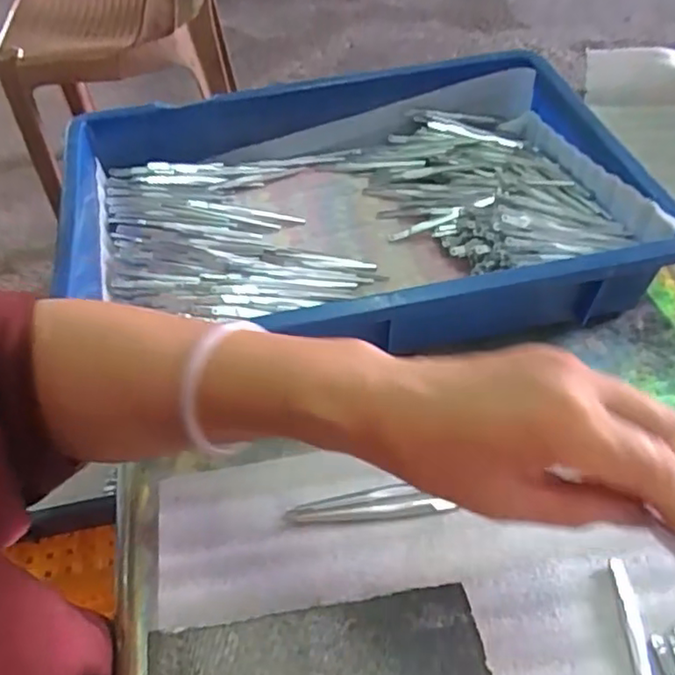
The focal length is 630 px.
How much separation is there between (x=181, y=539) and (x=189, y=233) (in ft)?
0.86

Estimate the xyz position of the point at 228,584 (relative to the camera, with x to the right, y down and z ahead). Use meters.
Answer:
(-0.063, 0.142, 0.356)

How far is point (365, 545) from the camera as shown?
1.221 ft

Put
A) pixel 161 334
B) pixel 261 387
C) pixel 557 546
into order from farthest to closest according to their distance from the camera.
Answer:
pixel 557 546
pixel 161 334
pixel 261 387

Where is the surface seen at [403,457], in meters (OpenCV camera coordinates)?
(0.026, 0.047, 0.248)

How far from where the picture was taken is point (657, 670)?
31.7cm

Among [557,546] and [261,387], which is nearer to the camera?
[261,387]

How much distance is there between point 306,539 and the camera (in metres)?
0.38

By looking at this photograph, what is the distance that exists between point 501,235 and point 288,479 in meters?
0.23

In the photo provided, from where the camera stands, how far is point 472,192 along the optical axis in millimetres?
547

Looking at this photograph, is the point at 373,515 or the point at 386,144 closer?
the point at 373,515

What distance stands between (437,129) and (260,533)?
415mm

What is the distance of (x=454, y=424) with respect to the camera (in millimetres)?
236

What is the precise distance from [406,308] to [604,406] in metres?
0.18

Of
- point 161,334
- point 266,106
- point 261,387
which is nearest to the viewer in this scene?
point 261,387

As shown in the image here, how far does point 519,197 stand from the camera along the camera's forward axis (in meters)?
0.51

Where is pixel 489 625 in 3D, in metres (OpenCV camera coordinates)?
(0.082, 0.156, 0.338)

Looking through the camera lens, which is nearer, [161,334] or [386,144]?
[161,334]

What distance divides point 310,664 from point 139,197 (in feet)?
1.38

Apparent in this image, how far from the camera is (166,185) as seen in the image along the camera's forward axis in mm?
565

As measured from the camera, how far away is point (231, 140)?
592 mm

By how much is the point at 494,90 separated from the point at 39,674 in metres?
0.57

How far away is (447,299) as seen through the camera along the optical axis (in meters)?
0.40
